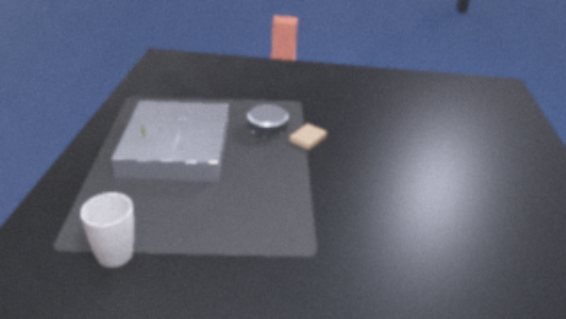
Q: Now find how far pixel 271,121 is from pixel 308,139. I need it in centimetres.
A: 8.4 cm
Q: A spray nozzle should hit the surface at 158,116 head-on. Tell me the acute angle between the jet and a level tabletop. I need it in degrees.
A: 90°
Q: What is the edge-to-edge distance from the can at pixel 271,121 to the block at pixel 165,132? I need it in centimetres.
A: 4.3 cm
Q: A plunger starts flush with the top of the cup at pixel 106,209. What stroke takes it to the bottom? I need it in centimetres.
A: 8.7 cm
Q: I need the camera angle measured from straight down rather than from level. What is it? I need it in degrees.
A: 54°
